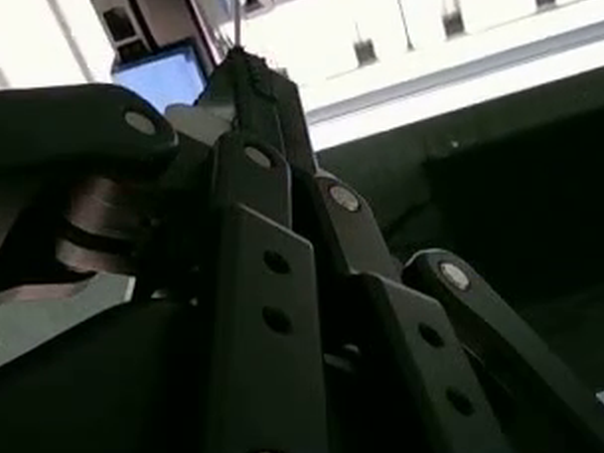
Q1. Looking at this photo, what's the depth of the spot at pixel x=150, y=211, in millimeters? No need to be exact.
A1. roughly 112 mm

Q2. How far does the spot at pixel x=304, y=318 lie from the point of view of this shot, in millimeters? No need to be exact.
A2. roughly 91 mm

Q3. What depth would a depth sensor at the camera report for the spot at pixel x=338, y=98, in millimeters? No need to be exact.
A3. roughly 365 mm

